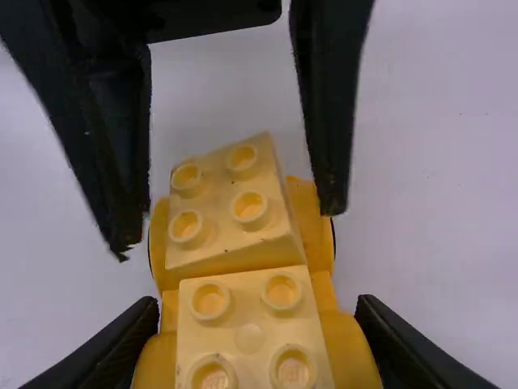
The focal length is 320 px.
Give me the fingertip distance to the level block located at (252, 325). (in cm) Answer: It measures 2.8 centimeters.
